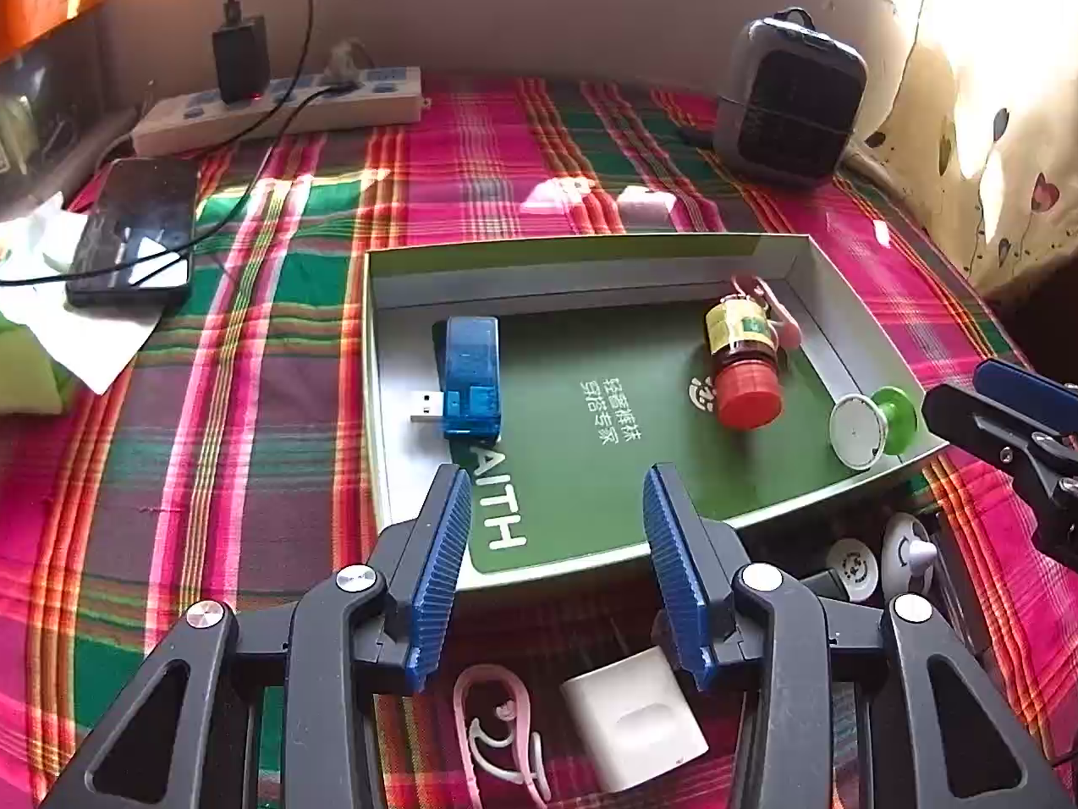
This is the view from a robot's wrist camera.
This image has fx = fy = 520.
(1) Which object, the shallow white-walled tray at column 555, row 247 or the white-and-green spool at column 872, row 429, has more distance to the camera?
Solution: the shallow white-walled tray
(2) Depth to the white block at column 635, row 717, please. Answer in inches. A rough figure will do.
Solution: approximately 5 inches
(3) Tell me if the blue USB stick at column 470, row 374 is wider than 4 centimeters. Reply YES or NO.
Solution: NO
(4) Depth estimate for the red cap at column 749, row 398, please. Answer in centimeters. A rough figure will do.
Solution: approximately 19 centimeters
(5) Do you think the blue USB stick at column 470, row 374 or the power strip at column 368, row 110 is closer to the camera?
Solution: the blue USB stick
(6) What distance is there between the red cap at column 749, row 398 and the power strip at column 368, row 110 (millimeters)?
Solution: approximately 339 millimeters
